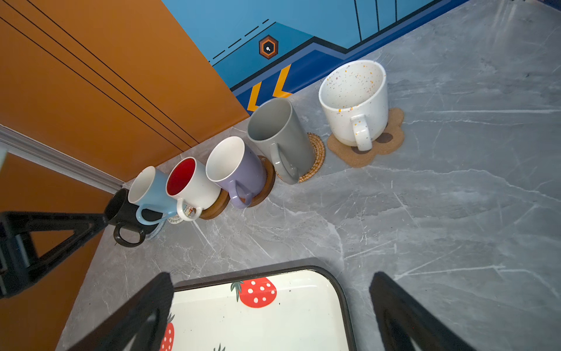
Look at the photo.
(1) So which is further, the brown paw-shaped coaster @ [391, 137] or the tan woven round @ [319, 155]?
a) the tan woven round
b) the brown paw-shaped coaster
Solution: a) the tan woven round
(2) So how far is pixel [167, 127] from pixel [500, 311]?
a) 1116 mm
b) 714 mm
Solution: b) 714 mm
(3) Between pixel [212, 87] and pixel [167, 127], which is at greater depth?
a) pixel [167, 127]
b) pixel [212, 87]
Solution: a) pixel [167, 127]
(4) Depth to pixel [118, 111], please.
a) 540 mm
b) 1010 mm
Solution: a) 540 mm
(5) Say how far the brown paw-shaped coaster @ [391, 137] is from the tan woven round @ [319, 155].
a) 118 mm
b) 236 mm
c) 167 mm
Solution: a) 118 mm
